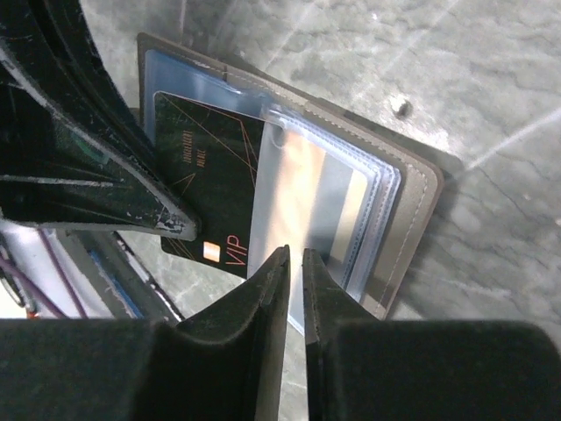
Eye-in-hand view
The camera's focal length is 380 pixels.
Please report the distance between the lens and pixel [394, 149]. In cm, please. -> 12.0 cm
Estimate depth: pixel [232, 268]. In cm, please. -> 18.8 cm
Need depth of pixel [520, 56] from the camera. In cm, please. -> 9.1 cm
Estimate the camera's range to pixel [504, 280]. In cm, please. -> 11.1 cm
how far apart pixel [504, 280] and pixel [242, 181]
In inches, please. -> 4.0 in
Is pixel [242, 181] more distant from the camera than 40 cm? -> no
